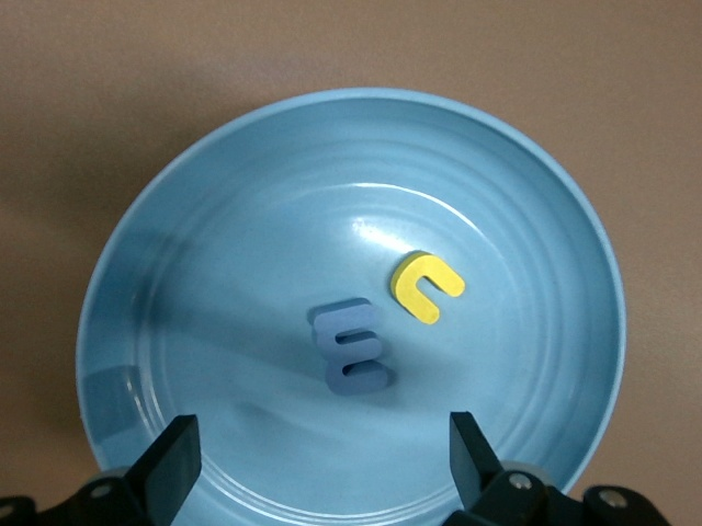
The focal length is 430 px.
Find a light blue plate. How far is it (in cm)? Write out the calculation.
Location: (199, 218)
Opposite edges: (83, 307), (624, 307)
Apparent size = 624 - 83 = 541 px
True size ≈ 18.6 cm
Depth = focal length * true size / apparent size = 430 * 18.6 / 541 = 14.8 cm
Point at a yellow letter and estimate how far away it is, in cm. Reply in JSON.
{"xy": [409, 284], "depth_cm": 15.9}
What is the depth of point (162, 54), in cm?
14.3
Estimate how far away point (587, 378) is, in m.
0.170
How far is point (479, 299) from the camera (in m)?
0.172
